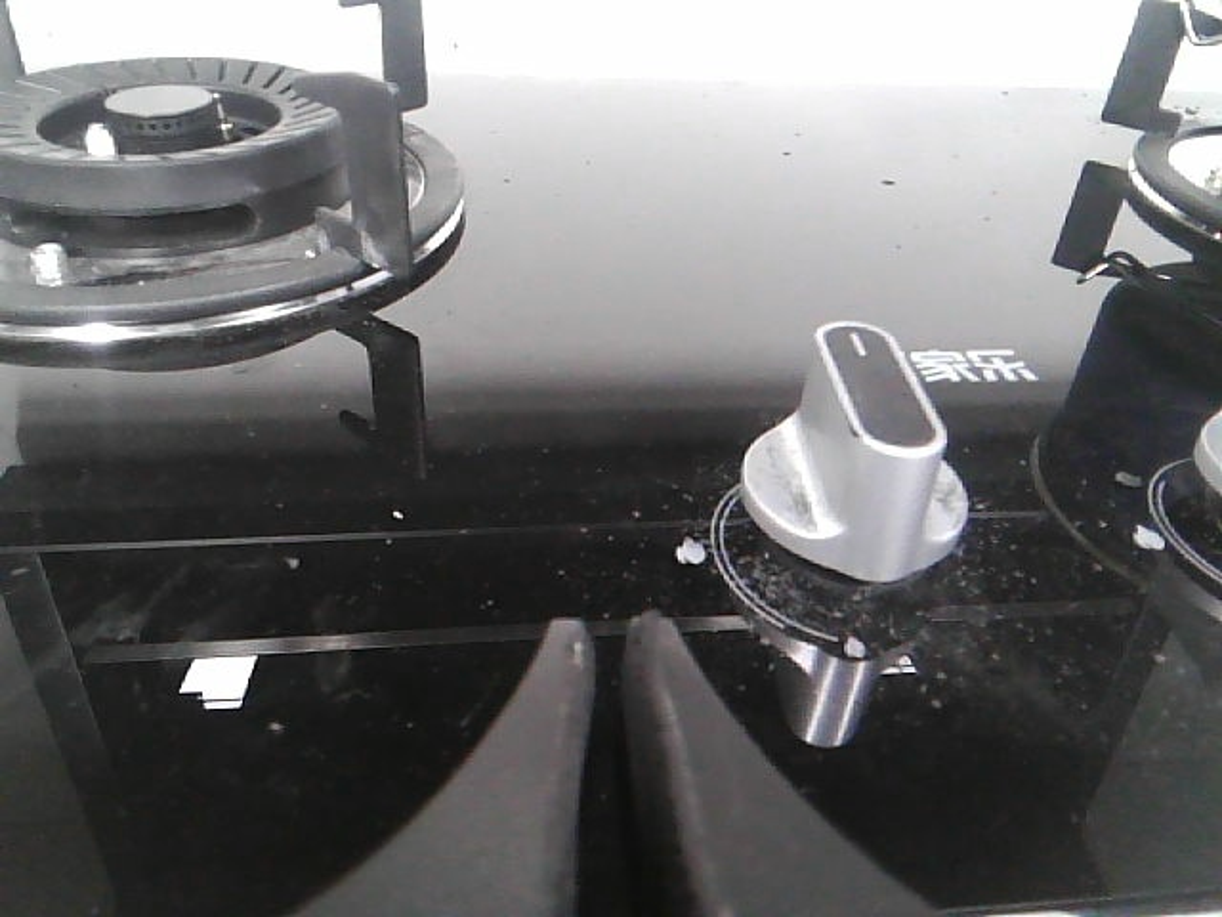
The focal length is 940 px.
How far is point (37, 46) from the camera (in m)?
0.525
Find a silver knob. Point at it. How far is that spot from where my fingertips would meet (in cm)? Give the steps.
Where the fingertips would meet: pixel (608, 687), depth ~ 11.6 cm
Silver knob: pixel (850, 486), depth ~ 16.4 cm
Ahead = object depth - fingertip depth = 16.4 - 11.6 = 4.8 cm
Right of the fingertips ~ 4.2 cm
Down from the fingertips ~ -2.2 cm
Straight-line distance = sqrt(ahead**2 + right**2 + down**2) = sqrt(4.8**2 + 4.2**2 + (-2.2)**2) = 6.7 cm
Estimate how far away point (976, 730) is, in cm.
16.1
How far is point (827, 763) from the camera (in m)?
0.154
